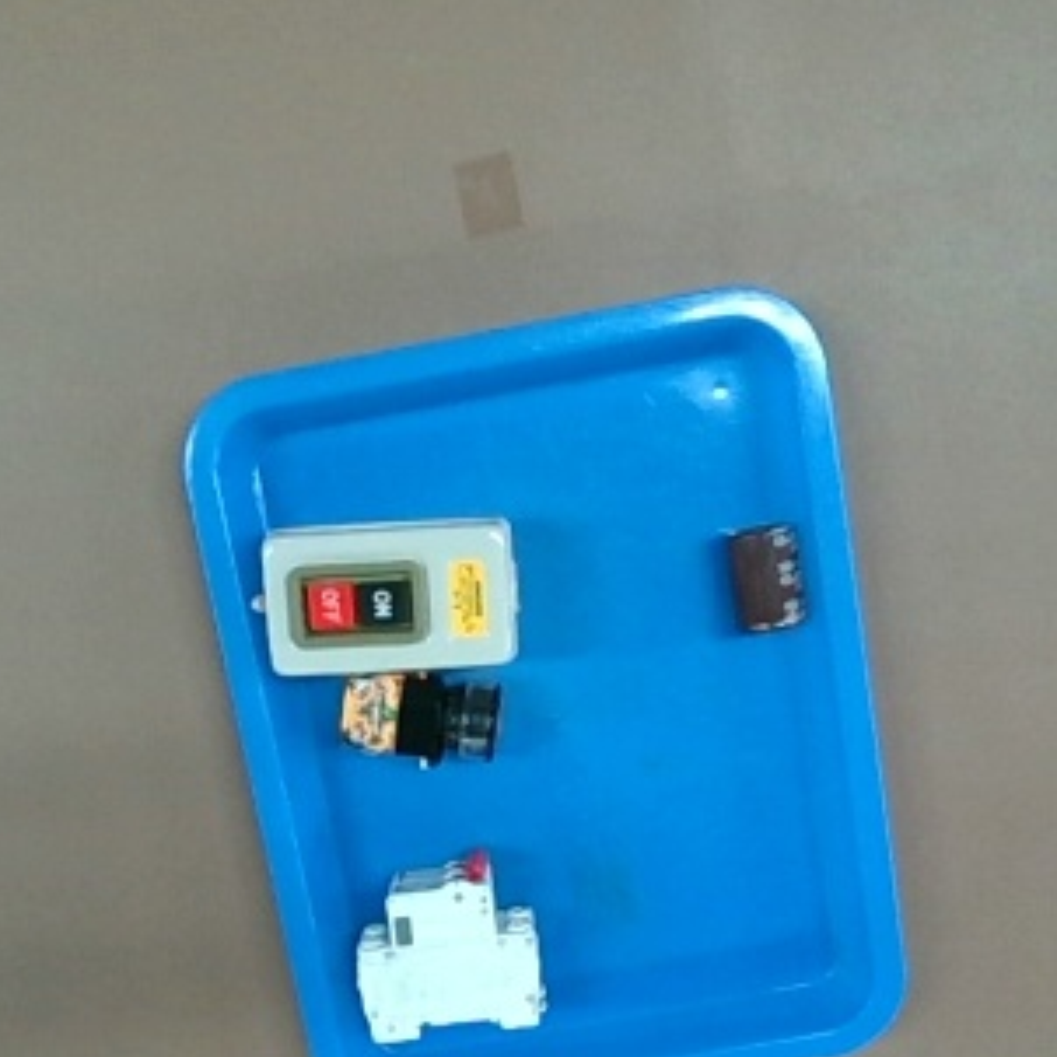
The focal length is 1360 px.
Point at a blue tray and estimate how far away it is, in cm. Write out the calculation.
Location: (680, 806)
Edge pixels: (250, 769), (863, 657)
Size in the image = sqrt((863 - 250)**2 + (769 - 657)**2) = 623 px
Real size ~ 26.1 cm
Depth = focal length * real size / size in the image = 1360 * 26.1 / 623 = 57.0 cm
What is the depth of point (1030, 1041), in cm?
62.9
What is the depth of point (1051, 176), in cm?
55.3
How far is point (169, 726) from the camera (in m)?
0.603
